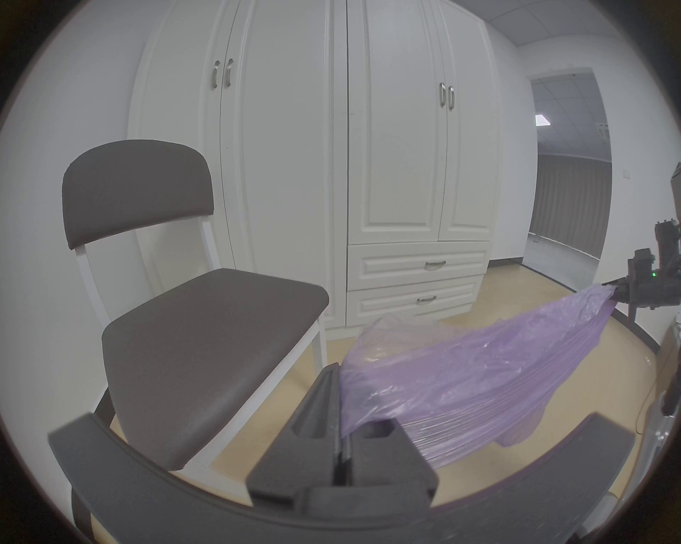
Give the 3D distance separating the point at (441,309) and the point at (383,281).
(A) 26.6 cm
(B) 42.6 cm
B

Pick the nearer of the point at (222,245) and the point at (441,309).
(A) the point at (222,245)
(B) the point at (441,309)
A

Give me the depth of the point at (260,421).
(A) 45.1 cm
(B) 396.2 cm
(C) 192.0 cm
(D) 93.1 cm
A

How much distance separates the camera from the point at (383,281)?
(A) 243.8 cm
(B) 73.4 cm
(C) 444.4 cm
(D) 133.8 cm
B

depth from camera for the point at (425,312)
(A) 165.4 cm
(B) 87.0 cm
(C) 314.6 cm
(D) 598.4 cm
B

